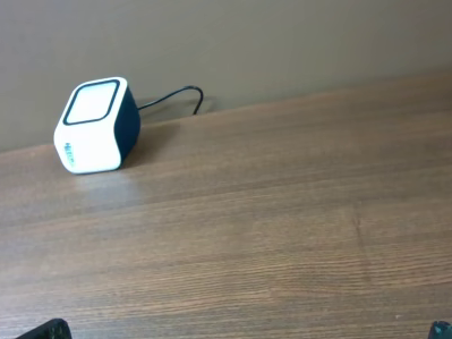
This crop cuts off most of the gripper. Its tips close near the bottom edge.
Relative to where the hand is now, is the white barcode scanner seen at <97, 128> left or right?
Left
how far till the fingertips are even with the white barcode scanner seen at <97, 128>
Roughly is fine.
About 15 inches
